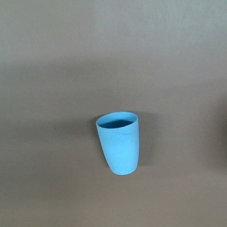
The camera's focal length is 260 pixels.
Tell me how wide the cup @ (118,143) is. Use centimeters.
roughly 7.1 centimeters
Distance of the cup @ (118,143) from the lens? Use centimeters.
roughly 45.7 centimeters
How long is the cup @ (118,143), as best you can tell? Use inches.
roughly 4.8 inches
